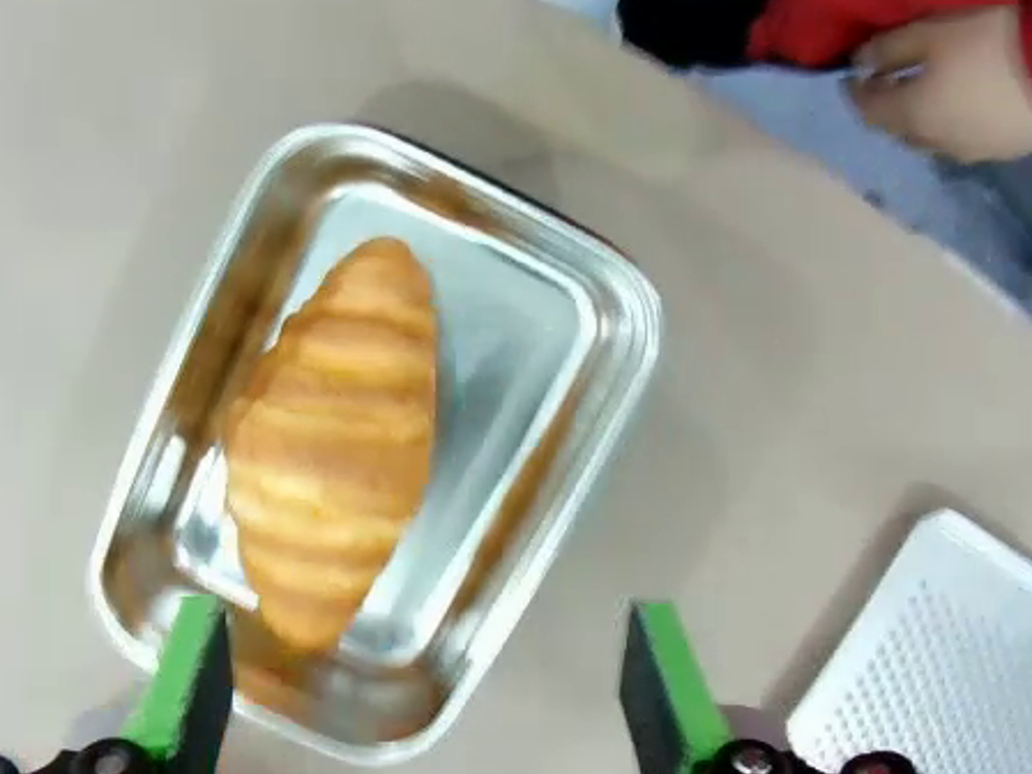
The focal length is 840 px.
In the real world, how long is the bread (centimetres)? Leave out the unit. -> 11.6
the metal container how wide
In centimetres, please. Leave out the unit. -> 12.8
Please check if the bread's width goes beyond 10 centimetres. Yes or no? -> No
